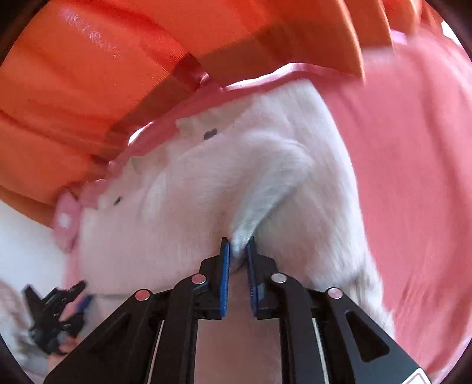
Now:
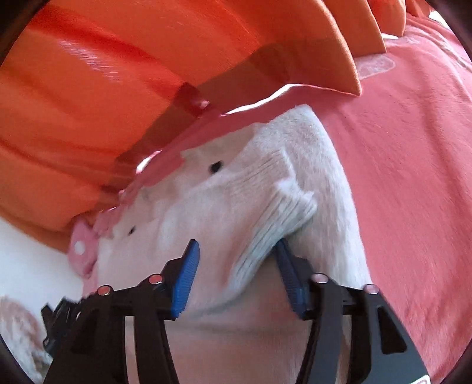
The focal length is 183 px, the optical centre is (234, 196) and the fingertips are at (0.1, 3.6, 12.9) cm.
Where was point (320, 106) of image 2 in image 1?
[322, 84]
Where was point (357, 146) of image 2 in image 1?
[356, 125]
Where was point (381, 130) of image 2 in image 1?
[382, 114]
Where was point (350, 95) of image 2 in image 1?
[352, 77]
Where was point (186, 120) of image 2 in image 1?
[184, 92]
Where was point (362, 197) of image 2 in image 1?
[361, 172]
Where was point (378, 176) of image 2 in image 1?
[375, 156]
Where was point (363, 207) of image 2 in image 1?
[362, 183]
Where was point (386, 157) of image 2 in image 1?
[387, 140]
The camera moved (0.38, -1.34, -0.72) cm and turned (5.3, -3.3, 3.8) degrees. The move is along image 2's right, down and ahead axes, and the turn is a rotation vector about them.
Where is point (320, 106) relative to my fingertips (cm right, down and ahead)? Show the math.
In image 1: (322, 84)
Lens distortion: too large to triangulate
Estimated depth ≈ 20.3 cm
Right of the camera ≈ 11.5 cm
Down from the camera ≈ -12.1 cm
Offset = (right, down, depth) - fingertips = (11.5, -12.1, 20.3) - (0.1, 3.6, 12.9) = (11.4, -15.7, 7.4) cm
Between the fingers? no
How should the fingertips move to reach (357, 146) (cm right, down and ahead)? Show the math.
In image 1: (356, 125)
Lens distortion: too large to triangulate
Estimated depth ≈ 15.9 cm
Right of the camera ≈ 13.2 cm
Down from the camera ≈ -5.4 cm
Offset = (right, down, depth) - fingertips = (13.2, -5.4, 15.9) - (0.1, 3.6, 12.9) = (13.1, -9.0, 3.0) cm
Between the fingers? no
